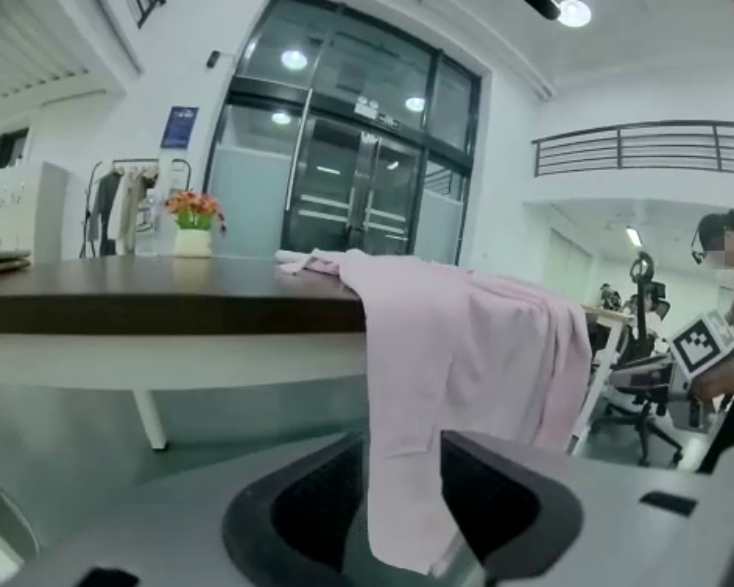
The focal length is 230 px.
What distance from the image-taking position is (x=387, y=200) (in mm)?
2999

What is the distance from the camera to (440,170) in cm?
326.8

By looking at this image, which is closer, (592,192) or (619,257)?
(592,192)

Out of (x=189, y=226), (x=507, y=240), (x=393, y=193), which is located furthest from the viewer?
(x=507, y=240)

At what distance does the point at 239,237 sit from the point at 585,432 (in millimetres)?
3451

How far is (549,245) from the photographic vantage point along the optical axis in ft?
13.658

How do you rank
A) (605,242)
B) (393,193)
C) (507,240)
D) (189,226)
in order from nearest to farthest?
(189,226) → (393,193) → (507,240) → (605,242)

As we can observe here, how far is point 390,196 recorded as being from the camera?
301.0 cm

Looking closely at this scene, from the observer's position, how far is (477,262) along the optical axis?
11.053ft

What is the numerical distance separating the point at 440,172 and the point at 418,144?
57.0cm

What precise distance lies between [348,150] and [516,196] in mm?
2866

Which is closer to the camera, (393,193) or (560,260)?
(393,193)

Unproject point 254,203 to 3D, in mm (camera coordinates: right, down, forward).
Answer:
(-1257, -1009, 2503)

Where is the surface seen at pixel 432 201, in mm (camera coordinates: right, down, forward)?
(928, -1366, 3278)

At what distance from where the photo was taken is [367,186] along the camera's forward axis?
112.94 inches

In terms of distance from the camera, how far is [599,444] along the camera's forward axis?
76.9cm

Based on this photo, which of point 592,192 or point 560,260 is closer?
point 592,192

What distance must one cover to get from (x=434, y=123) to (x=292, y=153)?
214.2cm

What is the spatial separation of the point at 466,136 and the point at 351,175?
2.233 m

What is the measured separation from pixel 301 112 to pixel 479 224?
9.209ft

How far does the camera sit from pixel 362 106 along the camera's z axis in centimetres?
254.7

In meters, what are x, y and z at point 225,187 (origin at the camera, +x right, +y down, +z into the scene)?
(-1.562, -1.164, 2.357)

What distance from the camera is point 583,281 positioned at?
5.221 meters
